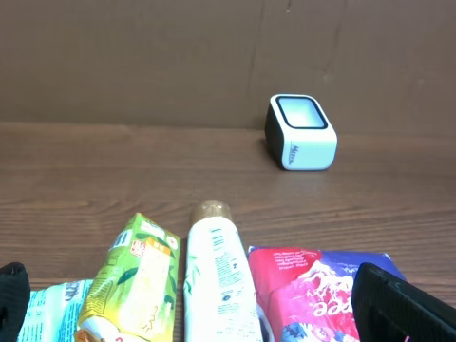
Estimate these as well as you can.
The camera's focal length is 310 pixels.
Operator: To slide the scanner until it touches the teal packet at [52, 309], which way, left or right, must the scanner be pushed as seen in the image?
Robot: left
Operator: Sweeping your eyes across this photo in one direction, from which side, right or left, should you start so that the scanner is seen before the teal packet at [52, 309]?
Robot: right
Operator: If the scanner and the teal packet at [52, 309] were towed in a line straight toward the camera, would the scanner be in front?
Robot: no
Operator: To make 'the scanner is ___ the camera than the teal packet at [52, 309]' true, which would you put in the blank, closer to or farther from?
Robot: farther from
